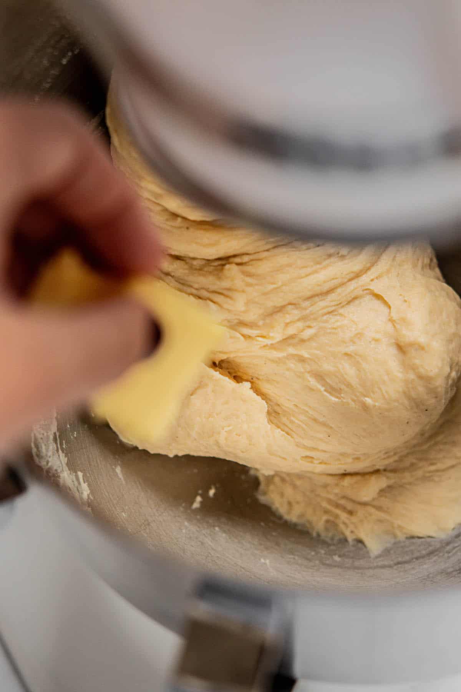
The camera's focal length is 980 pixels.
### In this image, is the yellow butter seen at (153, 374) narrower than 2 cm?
no

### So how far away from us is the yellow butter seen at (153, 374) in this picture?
around 0.230 m

